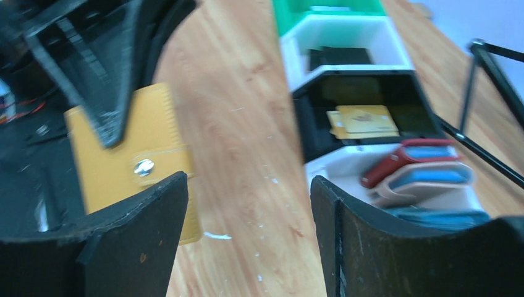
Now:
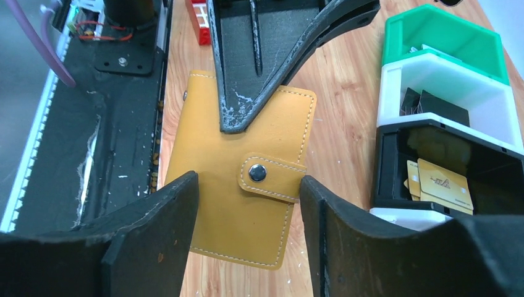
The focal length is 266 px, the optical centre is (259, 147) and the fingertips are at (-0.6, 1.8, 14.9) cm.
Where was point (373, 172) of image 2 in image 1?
[299, 133]
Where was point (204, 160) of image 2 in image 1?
[103, 177]
